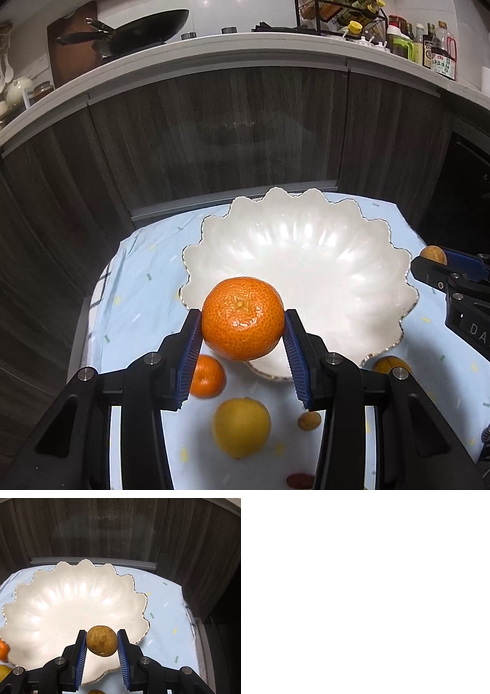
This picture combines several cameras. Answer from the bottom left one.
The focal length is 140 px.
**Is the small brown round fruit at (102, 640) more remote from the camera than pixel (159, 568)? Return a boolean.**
False

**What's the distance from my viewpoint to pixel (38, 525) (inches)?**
Roughly 18 in

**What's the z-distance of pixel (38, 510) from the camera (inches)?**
Roughly 16 in

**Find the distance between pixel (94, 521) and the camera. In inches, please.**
Roughly 18 in

